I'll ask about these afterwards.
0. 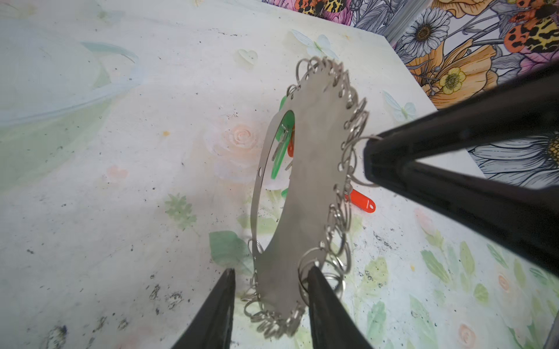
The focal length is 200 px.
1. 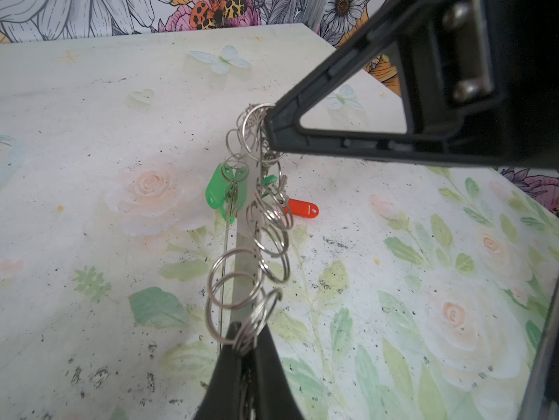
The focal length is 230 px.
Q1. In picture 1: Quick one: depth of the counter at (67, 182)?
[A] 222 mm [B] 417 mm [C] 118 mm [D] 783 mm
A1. A

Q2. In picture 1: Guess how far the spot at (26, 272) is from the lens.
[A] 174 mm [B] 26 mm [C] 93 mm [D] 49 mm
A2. A

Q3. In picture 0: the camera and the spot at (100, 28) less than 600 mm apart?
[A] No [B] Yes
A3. B

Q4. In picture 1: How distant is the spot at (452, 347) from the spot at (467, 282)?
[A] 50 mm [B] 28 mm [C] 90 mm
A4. C

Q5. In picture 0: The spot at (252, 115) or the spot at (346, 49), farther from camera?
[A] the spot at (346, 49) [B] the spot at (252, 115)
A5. A

